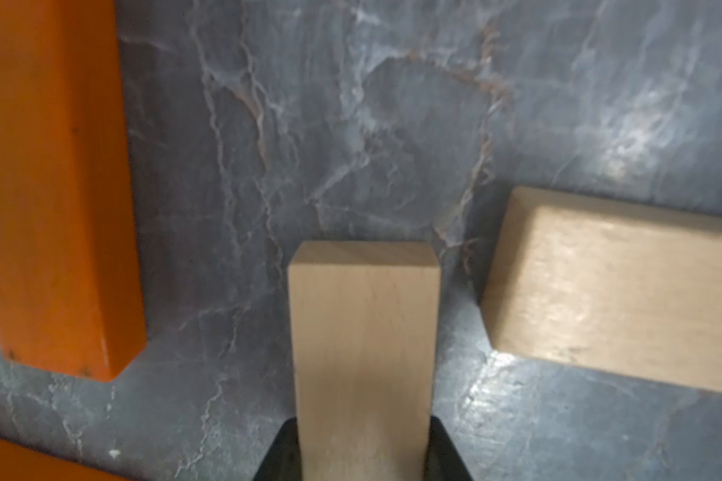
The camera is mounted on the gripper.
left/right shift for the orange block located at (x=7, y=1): 7 cm left
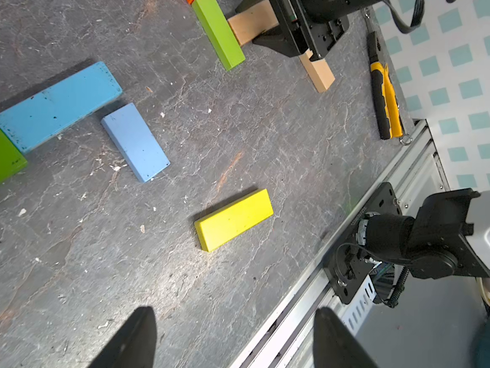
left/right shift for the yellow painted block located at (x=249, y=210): 2 cm right
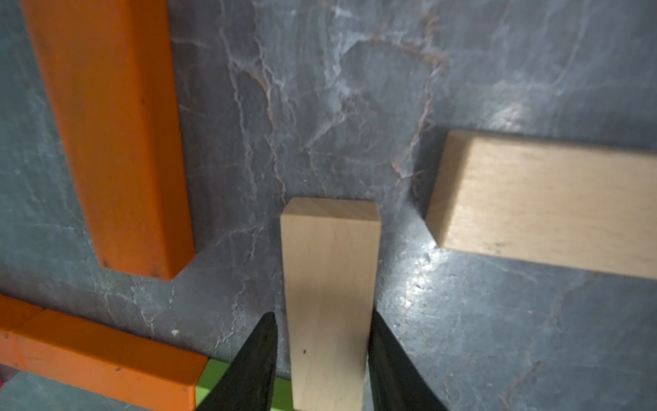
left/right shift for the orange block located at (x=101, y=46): 6 cm left
